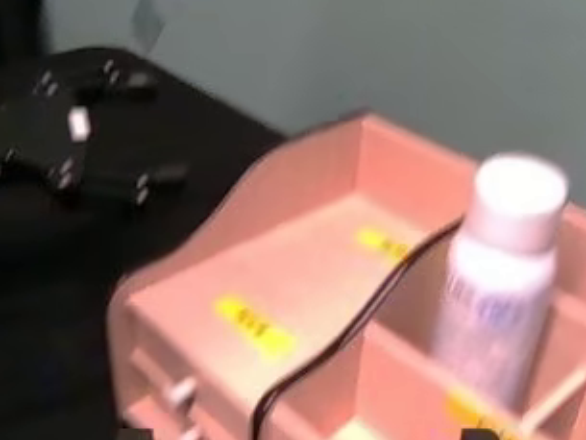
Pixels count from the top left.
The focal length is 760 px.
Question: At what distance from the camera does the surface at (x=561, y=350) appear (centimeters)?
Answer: 34

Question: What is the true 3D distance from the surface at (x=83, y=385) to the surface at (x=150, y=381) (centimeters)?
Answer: 6

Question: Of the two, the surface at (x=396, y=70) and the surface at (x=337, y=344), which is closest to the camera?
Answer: surface at (x=337, y=344)

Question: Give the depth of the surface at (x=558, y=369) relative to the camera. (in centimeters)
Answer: 34

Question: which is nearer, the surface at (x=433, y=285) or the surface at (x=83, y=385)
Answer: surface at (x=433, y=285)

